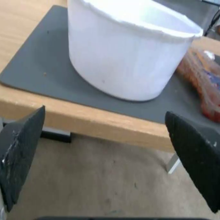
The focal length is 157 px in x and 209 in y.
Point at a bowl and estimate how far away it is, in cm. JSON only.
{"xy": [128, 54], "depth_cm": 20.2}
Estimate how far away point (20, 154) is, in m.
0.091
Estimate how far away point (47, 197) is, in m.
0.877
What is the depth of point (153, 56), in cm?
20.4
